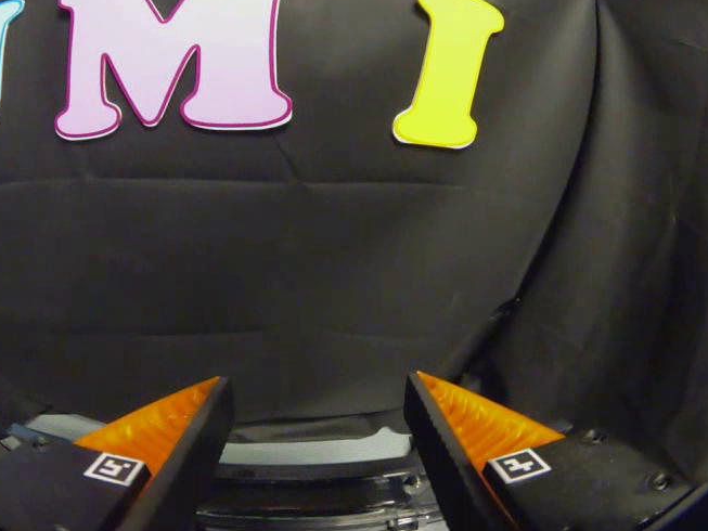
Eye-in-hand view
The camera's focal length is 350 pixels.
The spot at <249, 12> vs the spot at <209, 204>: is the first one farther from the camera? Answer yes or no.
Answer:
no
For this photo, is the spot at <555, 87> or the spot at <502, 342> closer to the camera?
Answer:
the spot at <555, 87>
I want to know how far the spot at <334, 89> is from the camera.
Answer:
16.9 inches
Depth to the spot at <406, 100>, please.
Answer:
18.2 inches
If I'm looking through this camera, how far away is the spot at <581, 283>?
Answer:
25.3 inches
